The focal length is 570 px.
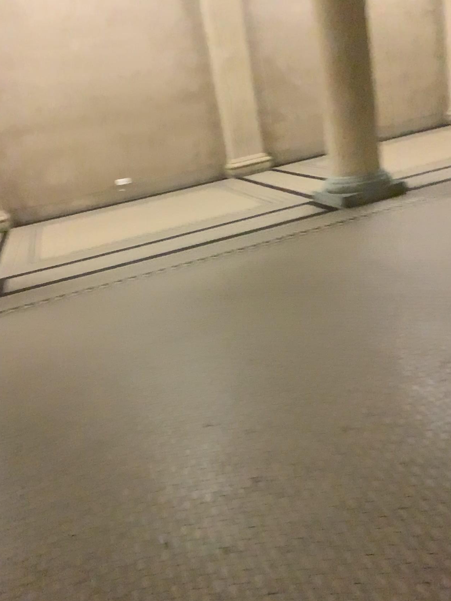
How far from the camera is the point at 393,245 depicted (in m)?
4.38

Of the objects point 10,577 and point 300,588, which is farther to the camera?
point 10,577

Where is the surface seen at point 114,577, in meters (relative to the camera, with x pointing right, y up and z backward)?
(-0.35, -0.87, -1.81)

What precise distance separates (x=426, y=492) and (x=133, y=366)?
181cm

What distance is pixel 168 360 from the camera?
127 inches

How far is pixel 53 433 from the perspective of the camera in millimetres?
2708

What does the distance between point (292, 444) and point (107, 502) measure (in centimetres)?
75

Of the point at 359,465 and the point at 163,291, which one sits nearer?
the point at 359,465

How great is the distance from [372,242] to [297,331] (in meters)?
1.63

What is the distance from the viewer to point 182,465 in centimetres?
229

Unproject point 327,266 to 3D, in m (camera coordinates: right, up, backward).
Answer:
(0.75, 0.25, -4.21)

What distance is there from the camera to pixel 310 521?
188 cm

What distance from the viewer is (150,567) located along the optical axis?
182cm

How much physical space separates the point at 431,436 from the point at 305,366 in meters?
0.81

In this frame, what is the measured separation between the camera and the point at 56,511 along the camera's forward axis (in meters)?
2.16

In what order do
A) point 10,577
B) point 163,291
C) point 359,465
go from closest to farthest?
point 10,577, point 359,465, point 163,291

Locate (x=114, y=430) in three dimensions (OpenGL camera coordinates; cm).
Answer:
(-51, -60, -263)

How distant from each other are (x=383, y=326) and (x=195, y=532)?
5.41 ft

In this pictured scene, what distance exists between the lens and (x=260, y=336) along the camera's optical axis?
3.29 meters

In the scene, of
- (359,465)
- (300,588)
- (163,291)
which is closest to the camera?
(300,588)

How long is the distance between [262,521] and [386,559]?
0.42m

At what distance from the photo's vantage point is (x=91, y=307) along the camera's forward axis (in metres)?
4.38
